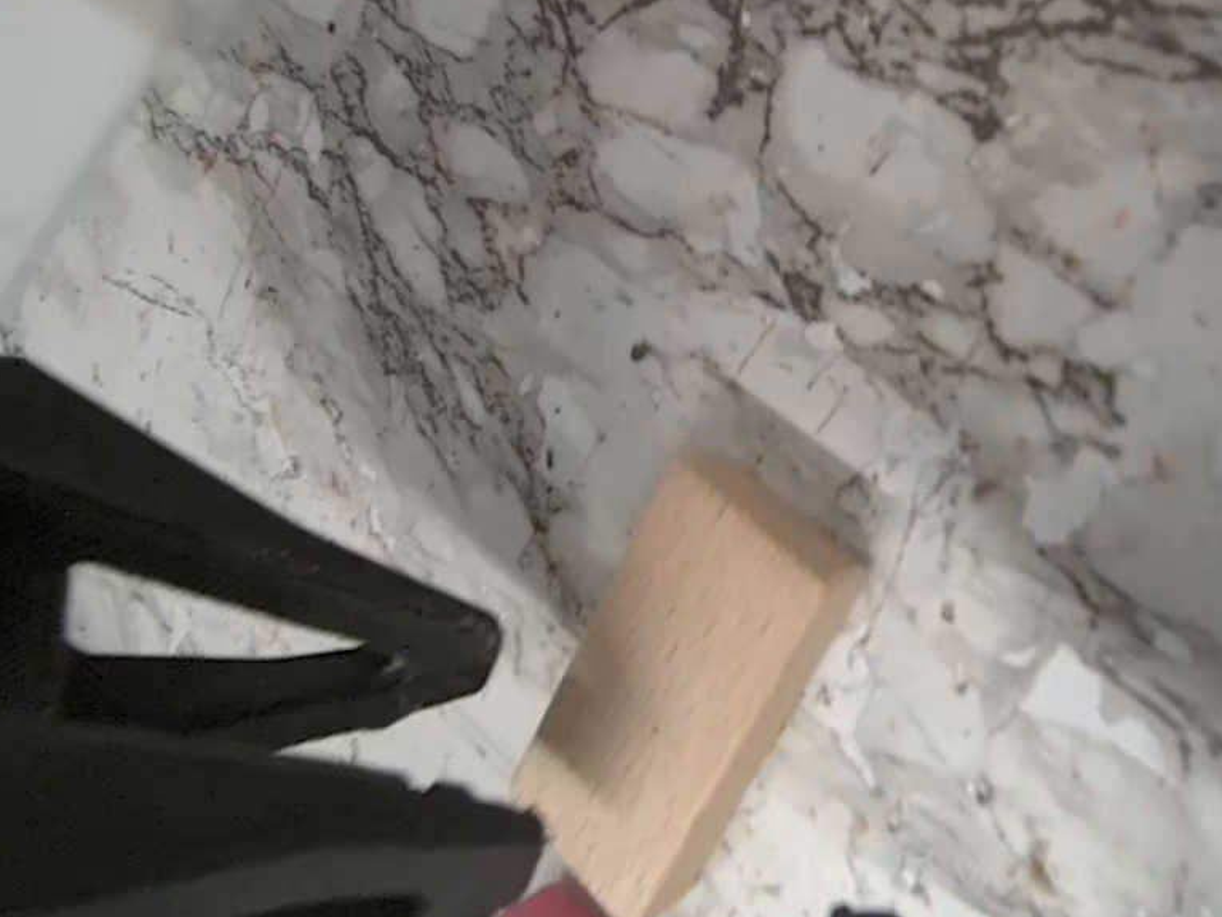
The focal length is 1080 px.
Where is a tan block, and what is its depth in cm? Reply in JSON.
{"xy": [718, 617], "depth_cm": 14.8}
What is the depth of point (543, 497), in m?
0.186
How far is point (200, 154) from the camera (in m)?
0.246
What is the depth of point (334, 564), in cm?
14.1
